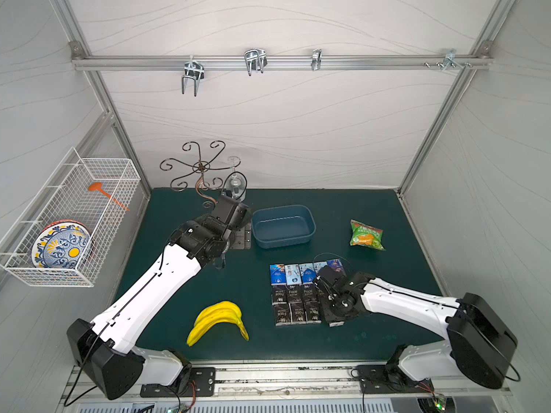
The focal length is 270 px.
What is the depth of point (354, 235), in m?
1.03
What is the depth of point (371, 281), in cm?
61.3
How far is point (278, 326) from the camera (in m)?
0.85
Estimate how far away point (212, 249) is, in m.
0.49
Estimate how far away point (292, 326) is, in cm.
85.0
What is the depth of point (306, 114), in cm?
98.5
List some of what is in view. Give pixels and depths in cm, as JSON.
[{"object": "black tissue pack on edge", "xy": [282, 312], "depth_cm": 85.6}, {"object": "teal storage box", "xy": [278, 226], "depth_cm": 110.5}, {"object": "black Face pack in box", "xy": [311, 308], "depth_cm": 86.5}, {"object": "tilted black Face pack", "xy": [298, 310], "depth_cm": 86.3}, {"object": "dark blue tissue pack", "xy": [277, 271], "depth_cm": 94.4}, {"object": "copper glass rack stand", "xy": [203, 166], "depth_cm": 86.8}]
